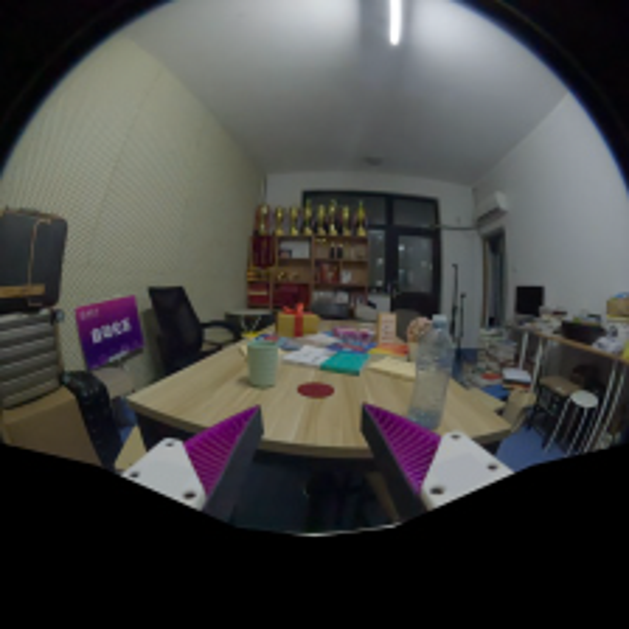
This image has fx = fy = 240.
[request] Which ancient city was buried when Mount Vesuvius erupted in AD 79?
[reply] Pompeii was buried by that eruption.
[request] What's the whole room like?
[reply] It's a busy workspace with a big wooden table in the middle, covered at its far end with colourful papers and a gift-like box. A row of gold trophies stands on top of a shelving unit by the dark windows at the back. Cases and a purple sign are on the left, while a cluttered desk with a monitor is on the right.
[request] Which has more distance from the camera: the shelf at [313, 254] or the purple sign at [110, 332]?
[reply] The shelf.
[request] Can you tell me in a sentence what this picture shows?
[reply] It's a fisheye view of a cluttered office-like room, with a gripper's two jaws in front of a wooden table that holds a cup, a plastic bottle and assorted papers.
